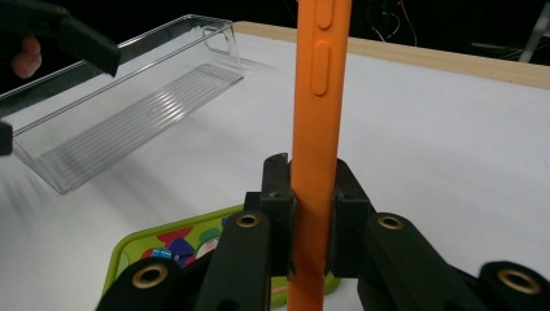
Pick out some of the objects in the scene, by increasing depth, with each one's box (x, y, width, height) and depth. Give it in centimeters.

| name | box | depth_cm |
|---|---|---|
| green tray | [102, 205, 238, 103] | 20.0 |
| clear plastic bin | [0, 16, 244, 177] | 28.4 |

